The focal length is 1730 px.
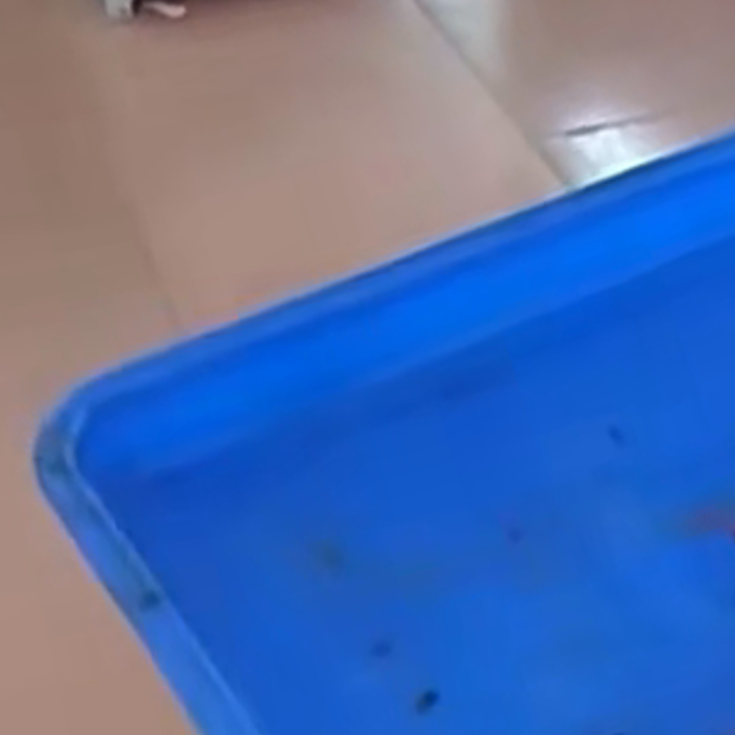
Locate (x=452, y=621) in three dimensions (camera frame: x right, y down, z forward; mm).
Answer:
(22, 66, 458)

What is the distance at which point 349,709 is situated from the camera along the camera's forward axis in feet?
1.44

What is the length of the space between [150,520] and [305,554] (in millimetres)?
44

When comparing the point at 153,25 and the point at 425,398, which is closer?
the point at 425,398

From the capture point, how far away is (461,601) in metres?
0.46

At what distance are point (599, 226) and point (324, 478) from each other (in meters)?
0.13

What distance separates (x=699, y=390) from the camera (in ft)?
1.71

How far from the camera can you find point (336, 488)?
0.49m

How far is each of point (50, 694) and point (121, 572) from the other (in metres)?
1.38

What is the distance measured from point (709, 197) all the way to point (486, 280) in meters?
0.09

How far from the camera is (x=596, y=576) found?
0.47 metres

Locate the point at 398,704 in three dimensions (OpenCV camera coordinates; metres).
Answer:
(0.008, 0.085, 0.441)

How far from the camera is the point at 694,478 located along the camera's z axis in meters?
0.49

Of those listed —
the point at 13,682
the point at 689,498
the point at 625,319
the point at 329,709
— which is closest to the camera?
the point at 329,709

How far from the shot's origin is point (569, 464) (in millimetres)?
496

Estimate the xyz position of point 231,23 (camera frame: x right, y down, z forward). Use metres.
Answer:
(-0.222, -0.561, 2.805)

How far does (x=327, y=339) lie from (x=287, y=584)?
8.0 centimetres

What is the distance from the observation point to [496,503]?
486 mm

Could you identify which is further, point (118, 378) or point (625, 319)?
point (625, 319)

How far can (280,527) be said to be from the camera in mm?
482

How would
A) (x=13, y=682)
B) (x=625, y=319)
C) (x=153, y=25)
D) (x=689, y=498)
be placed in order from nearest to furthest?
(x=689, y=498) < (x=625, y=319) < (x=13, y=682) < (x=153, y=25)

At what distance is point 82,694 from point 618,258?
52.07 inches
